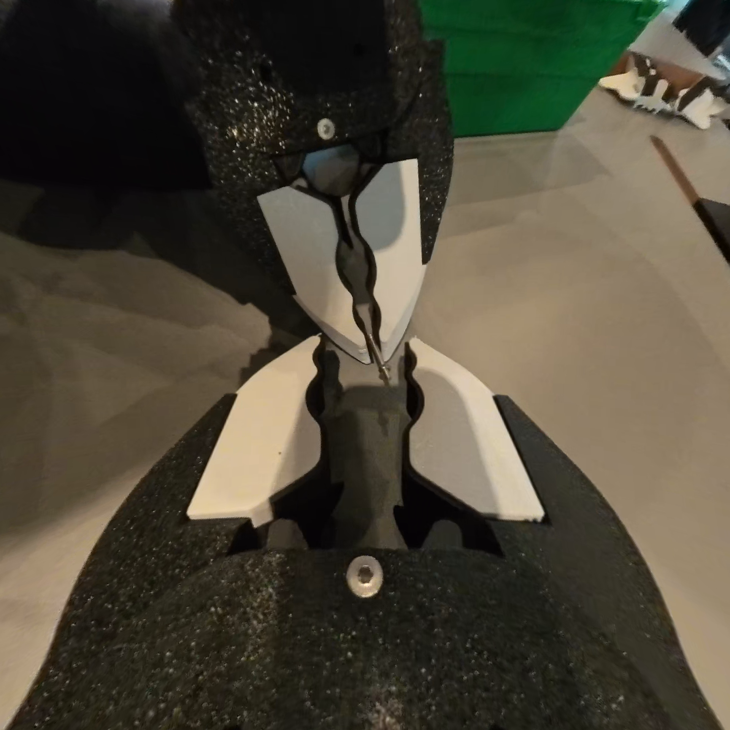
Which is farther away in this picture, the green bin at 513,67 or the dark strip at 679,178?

The dark strip, it's more distant.

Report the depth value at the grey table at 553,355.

20.1 centimetres, roughly.

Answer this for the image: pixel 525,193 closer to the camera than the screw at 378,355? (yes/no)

No.

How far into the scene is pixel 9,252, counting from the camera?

I'd estimate 16.0 centimetres.

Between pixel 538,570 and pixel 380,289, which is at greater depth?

That would be pixel 380,289.

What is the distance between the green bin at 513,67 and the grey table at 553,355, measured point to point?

Close to 24.5 centimetres.

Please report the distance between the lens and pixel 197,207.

Maybe 19.8 centimetres.

